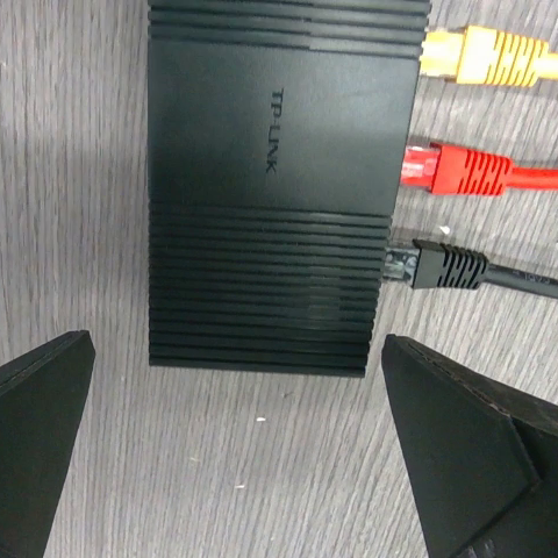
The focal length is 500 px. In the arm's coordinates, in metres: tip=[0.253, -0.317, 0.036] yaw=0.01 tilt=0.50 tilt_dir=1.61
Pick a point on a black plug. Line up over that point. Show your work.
Black plug: pixel (441, 265)
Spot straight below the gripper: (234, 341)
Offset right in the image: about 0.060 m
Offset up in the image: about 0.022 m
Image right, in the arm's axes = (cos(yaw), sin(yaw)) = (cos(0.01), sin(0.01)) = (1.000, 0.010)
Image up, in the arm's axes = (-sin(yaw), cos(yaw)) = (-0.010, 1.000)
Move = offset right * image right + offset up * image up = 0.060 * (1.000, 0.010) + 0.022 * (-0.010, 1.000) = (0.060, 0.023) m
New position = tip + move = (0.253, -0.317) + (0.060, 0.023) = (0.313, -0.294) m
Length of the move = sqrt(0.060^2 + 0.023^2) = 0.064 m
Lined up before the move (within 0.02 m)? 0.064 >= 0.02, so no
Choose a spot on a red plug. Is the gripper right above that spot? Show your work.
Red plug: pixel (456, 171)
Spot straight below the gripper: (234, 341)
Offset right in the image: about 0.060 m
Offset up in the image: about 0.049 m
Image right, in the arm's axes = (cos(yaw), sin(yaw)) = (cos(0.01), sin(0.01)) = (1.000, 0.010)
Image up, in the arm's axes = (-sin(yaw), cos(yaw)) = (-0.010, 1.000)
Move = offset right * image right + offset up * image up = 0.060 * (1.000, 0.010) + 0.049 * (-0.010, 1.000) = (0.060, 0.050) m
New position = tip + move = (0.253, -0.317) + (0.060, 0.050) = (0.313, -0.267) m
Length of the move = sqrt(0.060^2 + 0.050^2) = 0.078 m
Lined up (within 0.02 m)? 0.078 >= 0.02, so no
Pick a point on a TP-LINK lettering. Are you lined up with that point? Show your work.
TP-LINK lettering: pixel (276, 131)
Spot straight below the gripper: (234, 341)
Offset right in the image: about 0.011 m
Offset up in the image: about 0.061 m
Image right, in the arm's axes = (cos(yaw), sin(yaw)) = (cos(0.01), sin(0.01)) = (1.000, 0.010)
Image up, in the arm's axes = (-sin(yaw), cos(yaw)) = (-0.010, 1.000)
Move = offset right * image right + offset up * image up = 0.011 * (1.000, 0.010) + 0.061 * (-0.010, 1.000) = (0.010, 0.061) m
New position = tip + move = (0.253, -0.317) + (0.010, 0.061) = (0.263, -0.256) m
Length of the move = sqrt(0.010^2 + 0.061^2) = 0.062 m
Lined up (within 0.02 m)? 0.062 >= 0.02, so no
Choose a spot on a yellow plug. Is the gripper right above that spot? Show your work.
Yellow plug: pixel (485, 56)
Spot straight below the gripper: (234, 341)
Offset right in the image: about 0.063 m
Offset up in the image: about 0.078 m
Image right, in the arm's axes = (cos(yaw), sin(yaw)) = (cos(0.01), sin(0.01)) = (1.000, 0.010)
Image up, in the arm's axes = (-sin(yaw), cos(yaw)) = (-0.010, 1.000)
Move = offset right * image right + offset up * image up = 0.063 * (1.000, 0.010) + 0.078 * (-0.010, 1.000) = (0.062, 0.079) m
New position = tip + move = (0.253, -0.317) + (0.062, 0.079) = (0.315, -0.238) m
Length of the move = sqrt(0.062^2 + 0.079^2) = 0.100 m
Lined up (within 0.02 m)? 0.100 >= 0.02, so no
